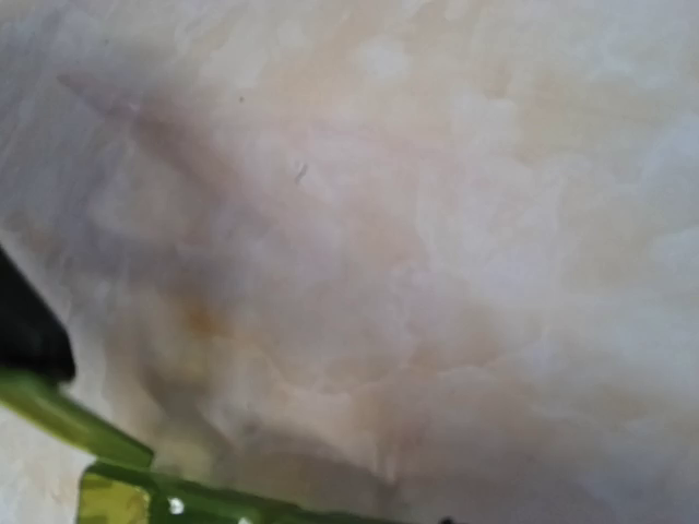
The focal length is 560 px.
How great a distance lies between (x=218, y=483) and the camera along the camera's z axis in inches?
5.21

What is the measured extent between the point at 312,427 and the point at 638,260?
0.260 ft

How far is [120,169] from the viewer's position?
181 mm

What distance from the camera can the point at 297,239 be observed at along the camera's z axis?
140mm

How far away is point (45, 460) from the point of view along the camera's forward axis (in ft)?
0.537

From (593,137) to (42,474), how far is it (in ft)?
0.616

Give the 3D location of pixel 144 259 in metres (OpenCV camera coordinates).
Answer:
(-0.061, -0.001, 0.164)

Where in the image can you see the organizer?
(76,420)

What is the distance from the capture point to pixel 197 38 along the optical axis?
0.594 ft

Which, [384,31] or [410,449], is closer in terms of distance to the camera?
[410,449]

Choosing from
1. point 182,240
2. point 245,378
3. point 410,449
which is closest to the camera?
point 410,449

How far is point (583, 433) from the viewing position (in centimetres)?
10.0

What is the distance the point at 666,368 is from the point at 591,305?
0.019 metres

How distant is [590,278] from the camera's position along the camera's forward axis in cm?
10.6

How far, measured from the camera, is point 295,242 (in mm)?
140

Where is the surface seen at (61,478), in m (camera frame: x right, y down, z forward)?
(-0.089, 0.068, 0.158)

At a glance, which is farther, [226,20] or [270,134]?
[226,20]
